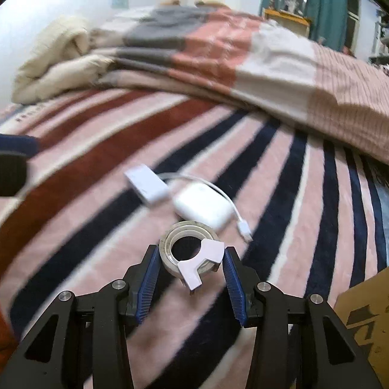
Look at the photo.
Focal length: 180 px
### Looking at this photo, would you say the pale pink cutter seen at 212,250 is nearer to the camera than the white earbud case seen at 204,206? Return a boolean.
true

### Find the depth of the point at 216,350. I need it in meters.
0.098 meters

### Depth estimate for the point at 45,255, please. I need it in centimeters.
12.6 centimeters

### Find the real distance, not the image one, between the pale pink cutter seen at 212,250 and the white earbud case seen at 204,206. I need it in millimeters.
65 millimeters

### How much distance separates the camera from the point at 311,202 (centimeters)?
20.6 centimeters

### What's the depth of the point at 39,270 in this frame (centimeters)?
11.5 centimeters

